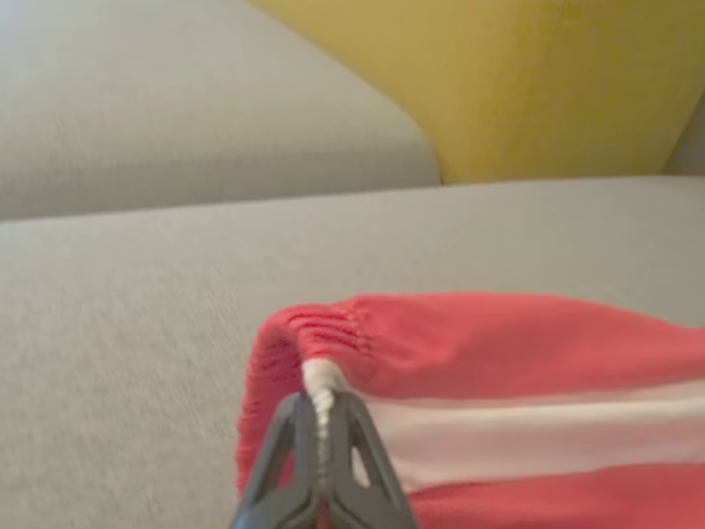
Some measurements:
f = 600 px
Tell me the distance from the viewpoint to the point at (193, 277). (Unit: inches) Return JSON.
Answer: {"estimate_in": 12.3}
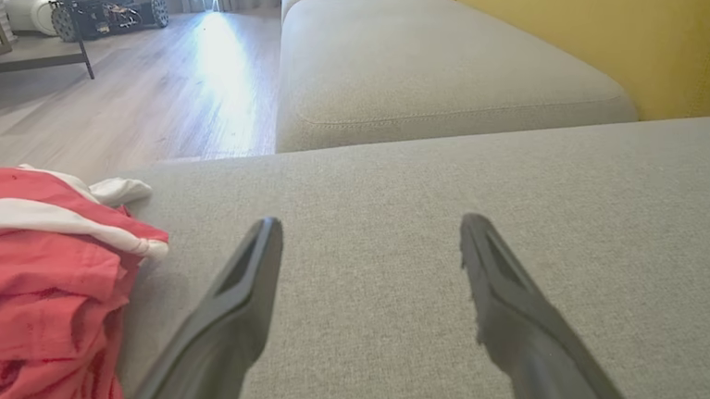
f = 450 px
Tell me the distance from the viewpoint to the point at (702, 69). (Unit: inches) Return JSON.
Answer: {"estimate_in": 24.9}
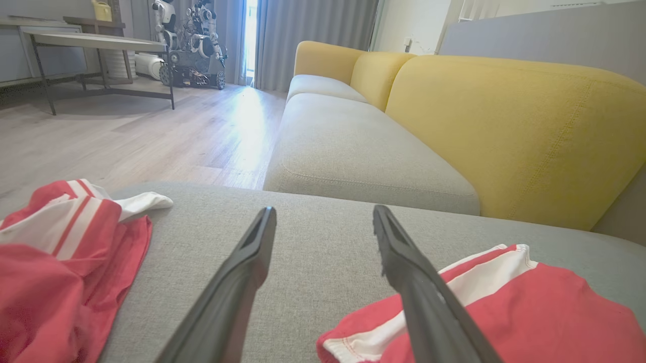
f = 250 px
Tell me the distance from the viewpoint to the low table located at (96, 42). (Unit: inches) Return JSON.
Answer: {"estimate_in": 55.7}
